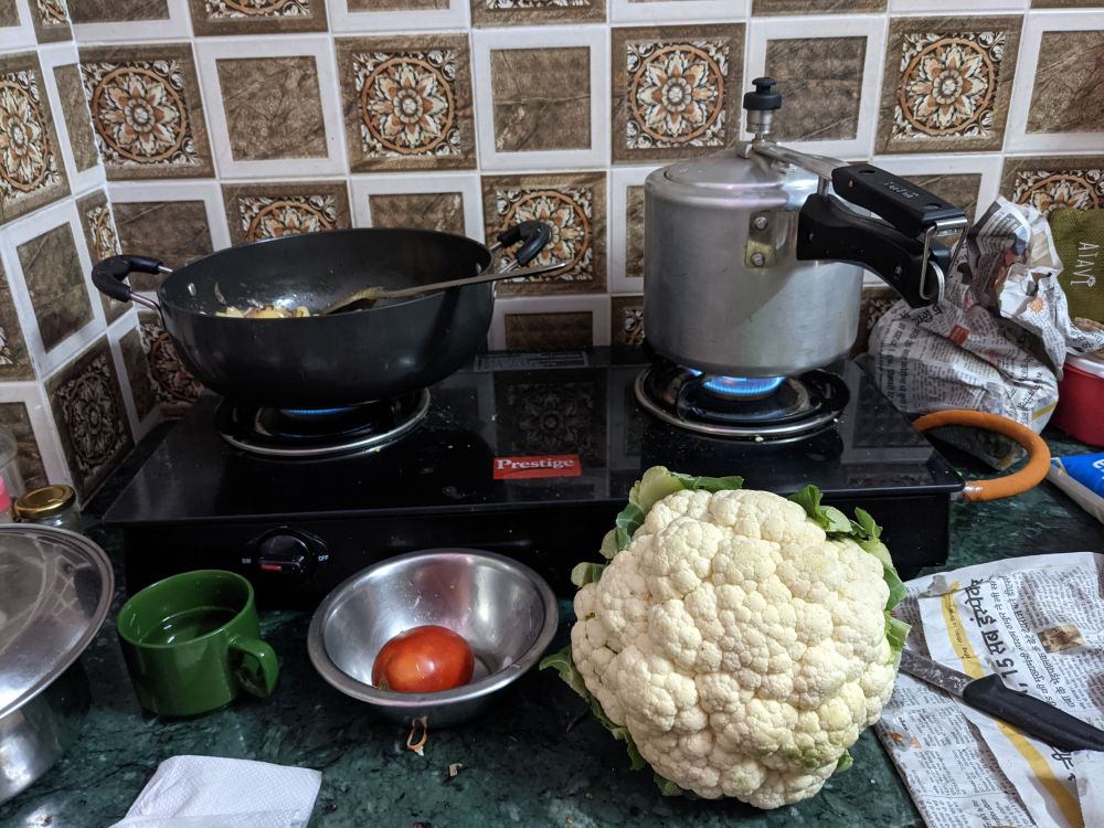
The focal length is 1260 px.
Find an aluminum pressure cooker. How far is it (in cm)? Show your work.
Position in the image: (781, 252)
Edges: (646, 280), (964, 214)
Apparent span = √((964 − 646)² + (280 − 214)²) = 325 px
Real span ≈ 23.4 cm
Depth = focal length × real span / apparent span = 1260 × 23.4 / 325 = 90.7 cm
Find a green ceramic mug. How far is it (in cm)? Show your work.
Position in the image: (195, 644)
Edges: (116, 627), (275, 659)
Apparent span = √((275 − 116)² + (659 − 627)²) = 162 px
Real span ≈ 10.4 cm
Depth = focal length × real span / apparent span = 1260 × 10.4 / 162 = 80.9 cm
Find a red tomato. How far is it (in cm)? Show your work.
Position in the image: (423, 661)
Edges: (372, 668), (471, 655)
Apparent span = √((471 − 372)² + (668 − 655)²) = 100 px
Real span ≈ 6.6 cm
Depth = focal length × real span / apparent span = 1260 × 6.6 / 100 = 83.2 cm
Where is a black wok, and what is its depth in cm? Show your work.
Position in the image: (333, 338)
Edges: (108, 295), (559, 265)
Apparent span = √((559 − 108)² + (295 − 265)²) = 452 px
Real span ≈ 32.7 cm
Depth = focal length × real span / apparent span = 1260 × 32.7 / 452 = 91.2 cm
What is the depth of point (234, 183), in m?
1.121
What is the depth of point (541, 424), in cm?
99.9
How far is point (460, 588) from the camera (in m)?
0.883
